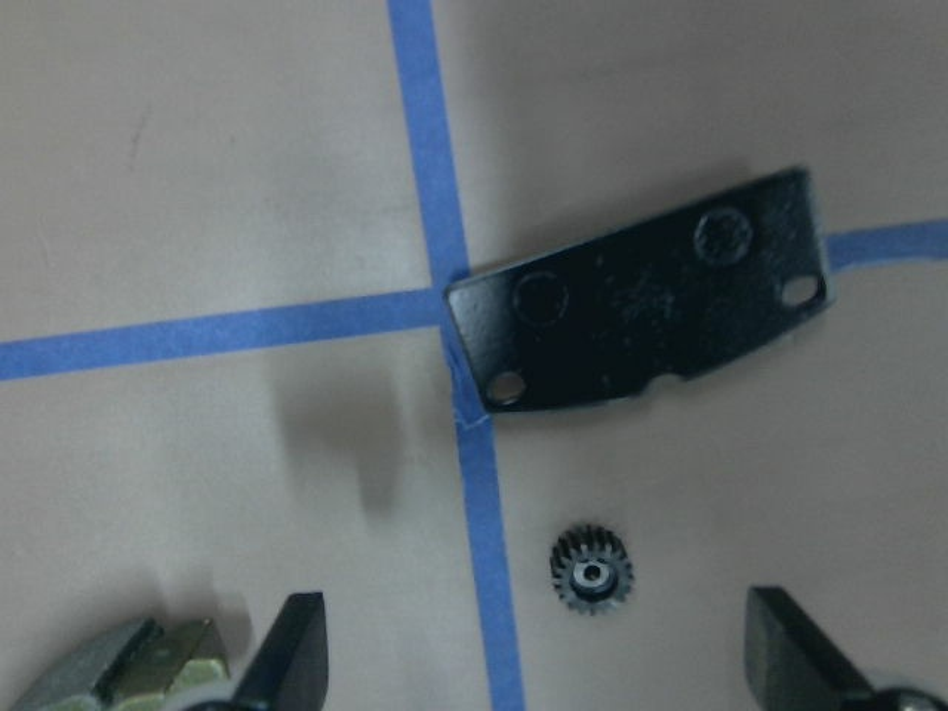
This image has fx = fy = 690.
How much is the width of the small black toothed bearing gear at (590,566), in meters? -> About 0.021 meters.
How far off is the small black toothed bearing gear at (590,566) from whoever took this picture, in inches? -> Close to 7.3 inches.
